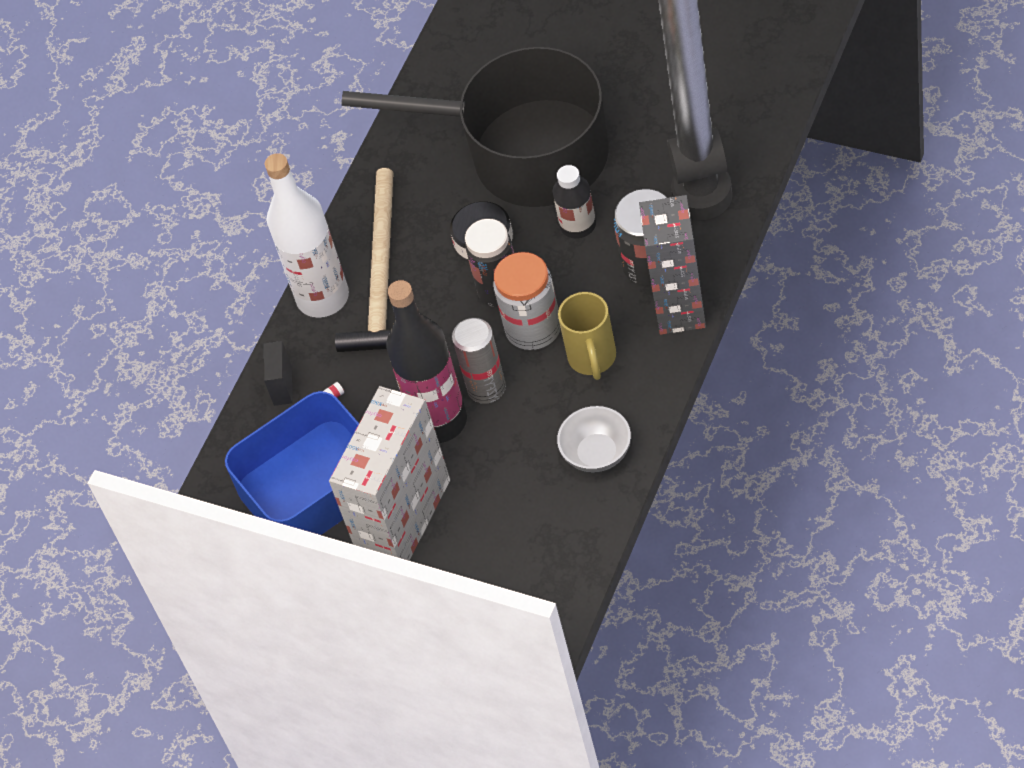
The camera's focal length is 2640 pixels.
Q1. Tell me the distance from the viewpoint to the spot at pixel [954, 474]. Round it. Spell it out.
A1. Four hundred seventeen centimetres.

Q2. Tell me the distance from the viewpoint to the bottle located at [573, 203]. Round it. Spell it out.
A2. Three hundred sixty-two centimetres.

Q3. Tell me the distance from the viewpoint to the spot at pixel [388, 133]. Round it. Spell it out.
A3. Three hundred eighty-four centimetres.

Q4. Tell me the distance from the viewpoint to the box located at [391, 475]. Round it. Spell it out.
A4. Three hundred thirty centimetres.

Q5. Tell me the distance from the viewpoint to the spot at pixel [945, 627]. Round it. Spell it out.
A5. Four hundred two centimetres.

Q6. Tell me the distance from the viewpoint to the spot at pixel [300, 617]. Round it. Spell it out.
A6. Three hundred forty-two centimetres.

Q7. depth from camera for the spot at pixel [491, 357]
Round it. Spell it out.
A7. Three hundred forty-eight centimetres.

